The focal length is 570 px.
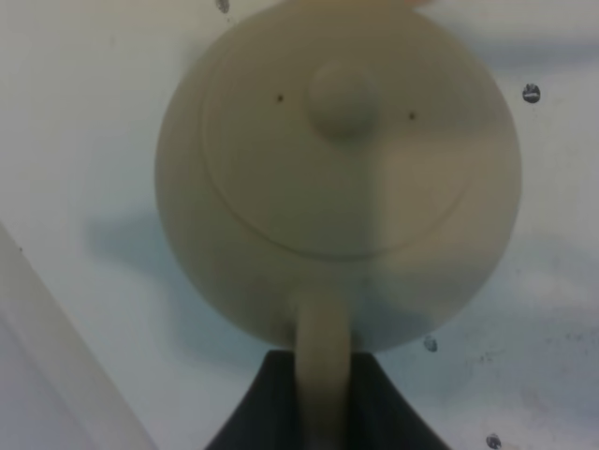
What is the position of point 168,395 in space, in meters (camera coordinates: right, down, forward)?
(-0.072, 0.094, 0.313)

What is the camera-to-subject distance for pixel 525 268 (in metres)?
0.220

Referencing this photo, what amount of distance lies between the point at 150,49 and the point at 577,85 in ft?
0.545

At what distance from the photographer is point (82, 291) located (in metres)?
0.307

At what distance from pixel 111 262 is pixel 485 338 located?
185mm

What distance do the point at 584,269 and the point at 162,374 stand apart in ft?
0.702

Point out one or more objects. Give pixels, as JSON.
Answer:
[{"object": "teapot", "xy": [337, 187]}]

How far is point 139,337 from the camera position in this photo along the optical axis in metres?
0.306

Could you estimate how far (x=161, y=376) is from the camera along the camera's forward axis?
0.310 metres

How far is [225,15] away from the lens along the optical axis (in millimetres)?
225

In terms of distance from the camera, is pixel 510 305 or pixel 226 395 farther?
pixel 226 395

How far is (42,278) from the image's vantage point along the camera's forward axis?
1.030ft

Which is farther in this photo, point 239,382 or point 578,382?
point 239,382

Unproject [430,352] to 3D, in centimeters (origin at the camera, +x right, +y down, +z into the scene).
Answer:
(5.6, 5.6, 24.6)

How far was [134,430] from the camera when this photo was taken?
1.066ft

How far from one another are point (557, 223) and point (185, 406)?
21.1 cm

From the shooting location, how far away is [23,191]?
297 millimetres
